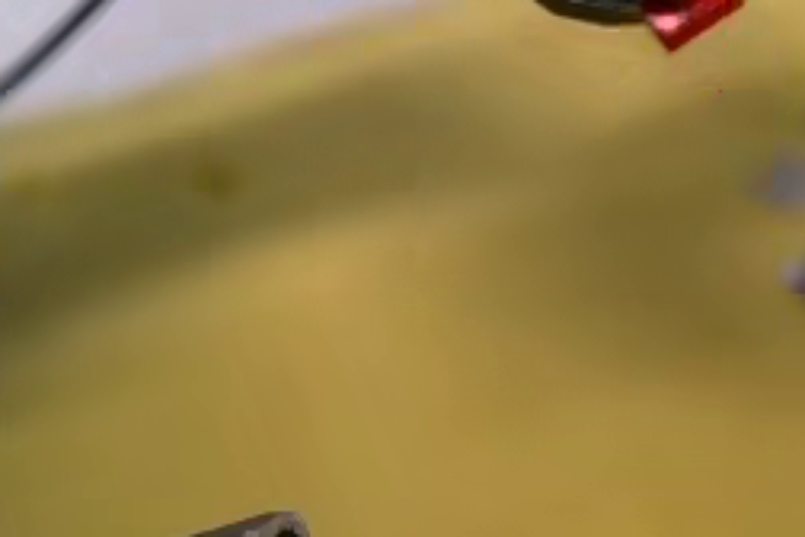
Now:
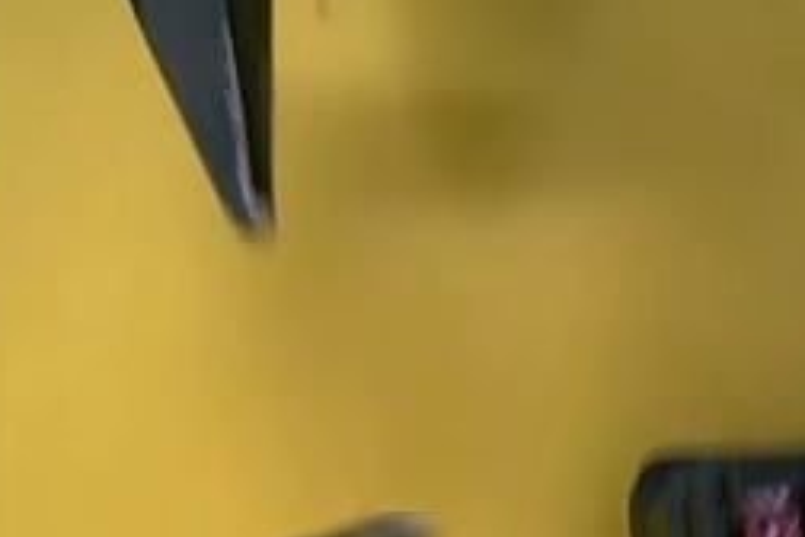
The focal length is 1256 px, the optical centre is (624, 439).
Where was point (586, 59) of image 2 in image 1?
out of view
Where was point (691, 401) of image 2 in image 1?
out of view
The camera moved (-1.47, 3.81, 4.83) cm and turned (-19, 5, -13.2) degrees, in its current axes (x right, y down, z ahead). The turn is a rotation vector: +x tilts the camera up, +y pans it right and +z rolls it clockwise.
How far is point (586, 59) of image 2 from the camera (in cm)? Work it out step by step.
In image 1: out of view, so can't triangulate
Depth by eye ≈ 16.9 cm
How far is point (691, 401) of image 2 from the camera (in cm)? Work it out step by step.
In image 1: out of view, so can't triangulate
Depth by eye ≈ 15.0 cm
